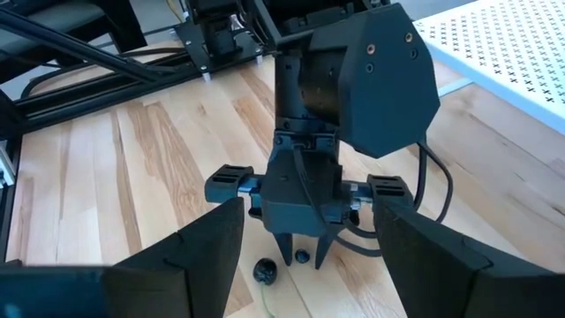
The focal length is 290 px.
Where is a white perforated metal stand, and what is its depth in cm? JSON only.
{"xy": [495, 38], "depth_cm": 30.4}
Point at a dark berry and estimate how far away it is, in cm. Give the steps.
Position in the image: (266, 266)
Endpoints: (265, 258), (265, 283)
Apparent size = 283 - 258 = 25 px
Physical size ~ 2.4 cm
Distance = focal length * physical size / apparent size = 290 * 2.4 / 25 = 27.8 cm
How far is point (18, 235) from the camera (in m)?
0.339
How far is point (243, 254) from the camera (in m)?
0.308
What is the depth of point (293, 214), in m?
0.190
